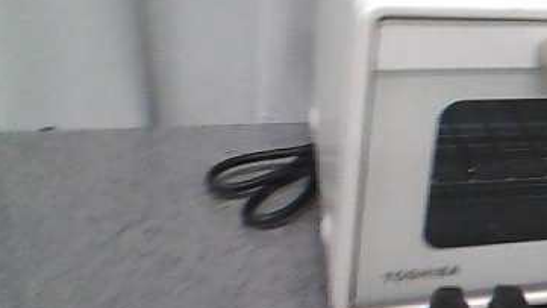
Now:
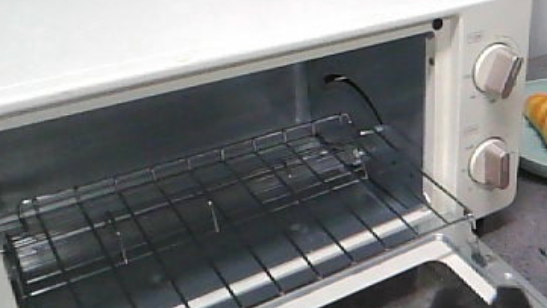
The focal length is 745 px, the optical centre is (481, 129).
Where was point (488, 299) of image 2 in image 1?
moved
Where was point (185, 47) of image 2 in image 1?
out of view
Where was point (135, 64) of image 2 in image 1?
out of view
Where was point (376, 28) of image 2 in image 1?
out of view
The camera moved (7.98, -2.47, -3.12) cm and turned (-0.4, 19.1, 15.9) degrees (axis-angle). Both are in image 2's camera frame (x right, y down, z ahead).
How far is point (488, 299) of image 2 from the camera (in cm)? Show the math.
In image 1: it moved, so can't triangulate
Depth ≈ 10.5 cm
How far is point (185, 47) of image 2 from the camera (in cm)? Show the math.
In image 1: out of view, so can't triangulate
Depth ≈ 38.5 cm
